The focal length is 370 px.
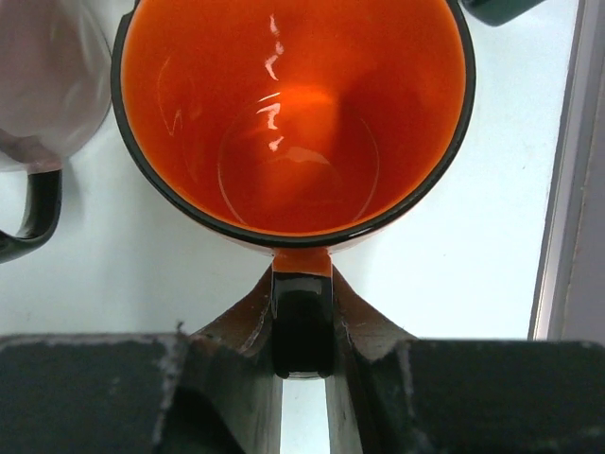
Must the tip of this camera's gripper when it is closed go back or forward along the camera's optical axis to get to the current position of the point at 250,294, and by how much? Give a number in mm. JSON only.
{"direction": "back", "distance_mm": 41}

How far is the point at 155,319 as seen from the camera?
0.558 ft

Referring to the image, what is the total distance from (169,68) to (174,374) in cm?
9.7

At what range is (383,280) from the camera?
0.190 m

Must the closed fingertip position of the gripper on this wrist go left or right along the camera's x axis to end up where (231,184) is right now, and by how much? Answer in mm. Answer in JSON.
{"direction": "left", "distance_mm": 28}

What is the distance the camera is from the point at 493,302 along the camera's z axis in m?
0.201

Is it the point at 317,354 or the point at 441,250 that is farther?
the point at 441,250

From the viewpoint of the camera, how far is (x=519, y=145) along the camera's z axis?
201 millimetres

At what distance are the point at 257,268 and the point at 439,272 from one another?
0.313 ft

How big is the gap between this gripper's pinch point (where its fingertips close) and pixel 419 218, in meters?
0.077

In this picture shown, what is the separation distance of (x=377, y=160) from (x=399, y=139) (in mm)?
18

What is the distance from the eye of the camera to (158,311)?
170 mm

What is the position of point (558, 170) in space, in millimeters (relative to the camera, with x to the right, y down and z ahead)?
(144, -34, 210)

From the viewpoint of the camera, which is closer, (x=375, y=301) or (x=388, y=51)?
(x=388, y=51)

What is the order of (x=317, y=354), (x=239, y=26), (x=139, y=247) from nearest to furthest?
(x=317, y=354), (x=239, y=26), (x=139, y=247)

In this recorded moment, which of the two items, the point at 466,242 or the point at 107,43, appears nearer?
the point at 107,43

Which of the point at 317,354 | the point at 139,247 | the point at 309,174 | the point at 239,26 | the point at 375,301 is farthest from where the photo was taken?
the point at 375,301

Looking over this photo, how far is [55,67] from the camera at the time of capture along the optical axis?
11.6 cm

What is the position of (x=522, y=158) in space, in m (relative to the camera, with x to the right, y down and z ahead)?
(0.119, -0.039, 0.202)

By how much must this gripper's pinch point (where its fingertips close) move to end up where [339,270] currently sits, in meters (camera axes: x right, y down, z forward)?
(0.018, 0.003, 0.035)

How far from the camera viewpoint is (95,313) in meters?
0.165

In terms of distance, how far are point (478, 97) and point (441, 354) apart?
199mm

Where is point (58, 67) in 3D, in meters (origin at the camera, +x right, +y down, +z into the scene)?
(-0.080, -0.052, 0.117)

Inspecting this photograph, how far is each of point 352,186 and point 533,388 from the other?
0.115m

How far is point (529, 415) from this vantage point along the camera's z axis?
0.030 meters

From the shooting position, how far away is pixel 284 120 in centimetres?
14.6

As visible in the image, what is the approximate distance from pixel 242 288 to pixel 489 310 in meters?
0.134
